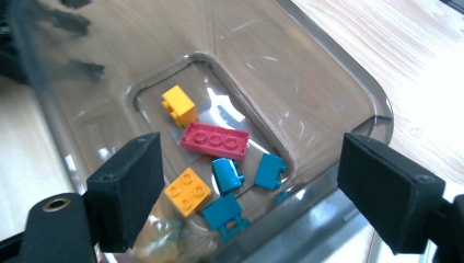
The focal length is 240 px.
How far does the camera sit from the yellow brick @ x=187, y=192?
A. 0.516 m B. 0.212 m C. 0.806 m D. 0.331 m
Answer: B. 0.212 m
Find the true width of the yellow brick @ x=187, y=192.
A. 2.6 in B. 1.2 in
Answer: B. 1.2 in
